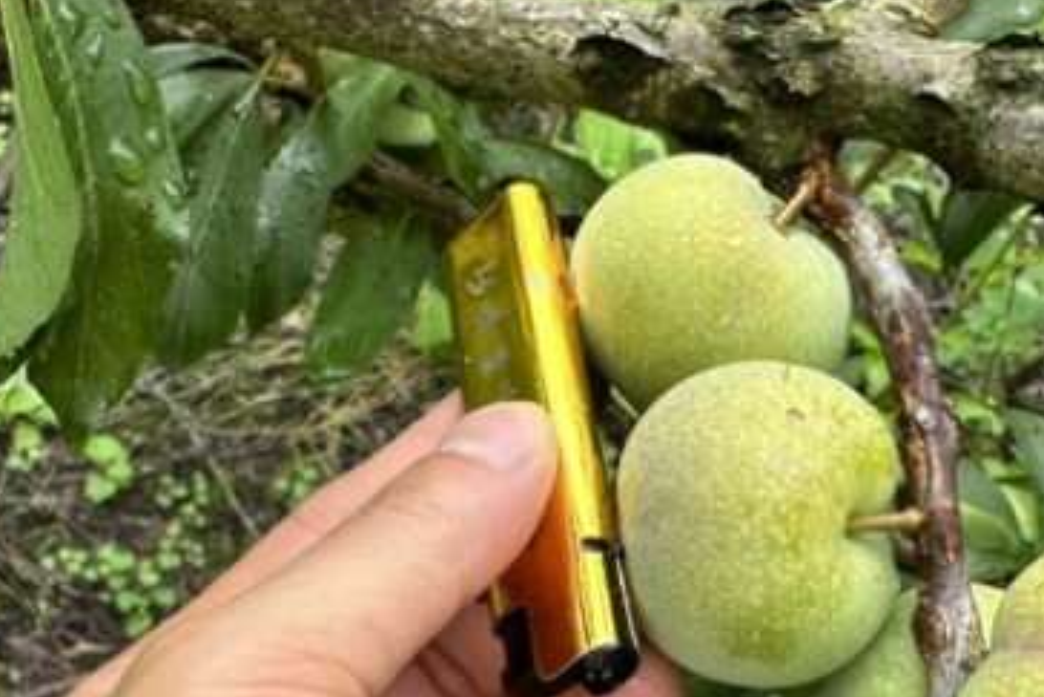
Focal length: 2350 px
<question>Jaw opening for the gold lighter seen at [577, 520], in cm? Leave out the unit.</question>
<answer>2.1</answer>
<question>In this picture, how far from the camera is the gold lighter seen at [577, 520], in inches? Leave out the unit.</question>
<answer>14.6</answer>
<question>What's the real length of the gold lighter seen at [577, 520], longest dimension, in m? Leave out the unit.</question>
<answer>0.081</answer>
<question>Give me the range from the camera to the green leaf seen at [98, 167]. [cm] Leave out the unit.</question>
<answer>35.4</answer>
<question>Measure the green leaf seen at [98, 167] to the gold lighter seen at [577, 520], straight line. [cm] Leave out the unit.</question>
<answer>9.1</answer>
